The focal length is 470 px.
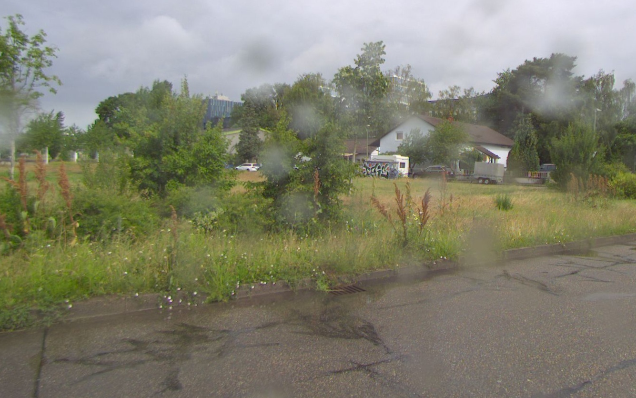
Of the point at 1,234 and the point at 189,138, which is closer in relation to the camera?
the point at 1,234

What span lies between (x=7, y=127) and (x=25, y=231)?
1223cm

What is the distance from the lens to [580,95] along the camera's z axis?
63.7m

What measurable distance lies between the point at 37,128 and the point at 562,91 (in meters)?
72.1

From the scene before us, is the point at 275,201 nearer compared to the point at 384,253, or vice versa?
the point at 384,253

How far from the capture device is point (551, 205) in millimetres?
12835

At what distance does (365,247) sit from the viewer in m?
7.30

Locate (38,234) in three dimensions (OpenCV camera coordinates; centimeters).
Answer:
(-346, 41, 627)

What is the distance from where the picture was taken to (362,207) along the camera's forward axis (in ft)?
36.9

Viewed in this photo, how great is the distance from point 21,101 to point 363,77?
11674mm

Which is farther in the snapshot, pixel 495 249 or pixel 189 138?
pixel 189 138

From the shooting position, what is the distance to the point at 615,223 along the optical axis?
1071cm

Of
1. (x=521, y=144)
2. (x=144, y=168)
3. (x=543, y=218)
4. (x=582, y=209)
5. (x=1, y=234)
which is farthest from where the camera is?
(x=521, y=144)

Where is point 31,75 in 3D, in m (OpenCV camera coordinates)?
(-9.75, -4.11, 16.95)

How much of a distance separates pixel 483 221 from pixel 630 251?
2.85m

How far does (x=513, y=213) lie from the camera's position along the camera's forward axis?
10957mm

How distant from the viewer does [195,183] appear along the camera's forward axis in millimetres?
9481

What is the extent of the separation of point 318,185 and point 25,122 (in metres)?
61.2

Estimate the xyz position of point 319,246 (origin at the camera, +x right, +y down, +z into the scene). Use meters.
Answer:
(0.04, 0.72, 7.59)

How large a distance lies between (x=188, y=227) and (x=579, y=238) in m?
7.84

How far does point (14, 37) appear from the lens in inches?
646

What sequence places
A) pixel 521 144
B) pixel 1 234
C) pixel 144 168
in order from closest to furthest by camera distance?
1. pixel 1 234
2. pixel 144 168
3. pixel 521 144

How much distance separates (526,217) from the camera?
1079 centimetres
